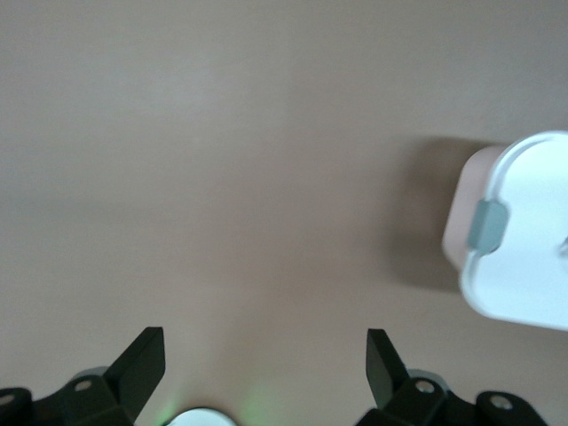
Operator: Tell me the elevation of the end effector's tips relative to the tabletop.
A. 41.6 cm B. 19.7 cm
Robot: A.
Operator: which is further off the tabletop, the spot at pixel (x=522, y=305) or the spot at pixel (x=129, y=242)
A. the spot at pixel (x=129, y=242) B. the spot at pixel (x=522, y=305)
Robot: B.
